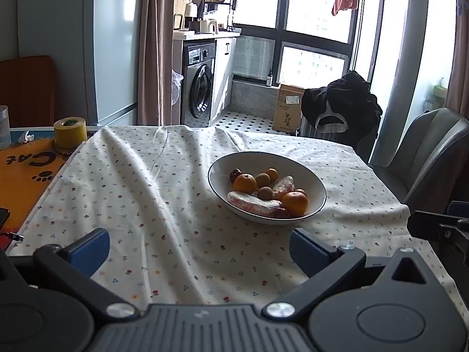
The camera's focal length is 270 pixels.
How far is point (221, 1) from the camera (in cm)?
253.6
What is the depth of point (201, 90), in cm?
209.5
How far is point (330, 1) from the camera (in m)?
2.198
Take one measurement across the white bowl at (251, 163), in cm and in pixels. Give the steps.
Real span ≈ 20.2 cm
Edges: (208, 174), (325, 202)
Apparent span = √((325 - 208)² + (202 - 174)²) = 120 px
